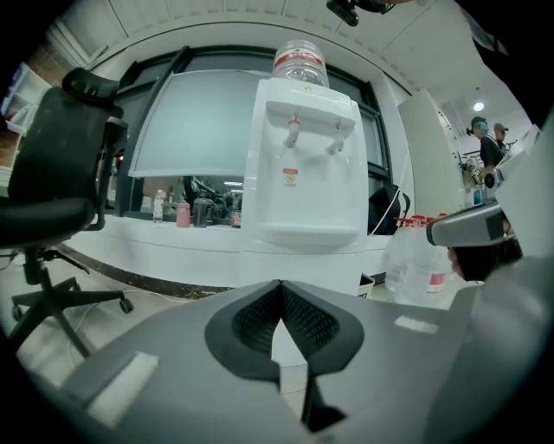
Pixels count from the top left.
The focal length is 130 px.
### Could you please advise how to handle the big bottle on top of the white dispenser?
Lift it upright with both hands.

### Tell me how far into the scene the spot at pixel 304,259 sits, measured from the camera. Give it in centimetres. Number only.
26.6

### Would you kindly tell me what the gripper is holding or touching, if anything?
The gripper doesn't appear to be holding any object.

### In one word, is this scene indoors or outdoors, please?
Indoors

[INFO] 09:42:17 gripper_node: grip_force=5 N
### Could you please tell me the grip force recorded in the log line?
5 N

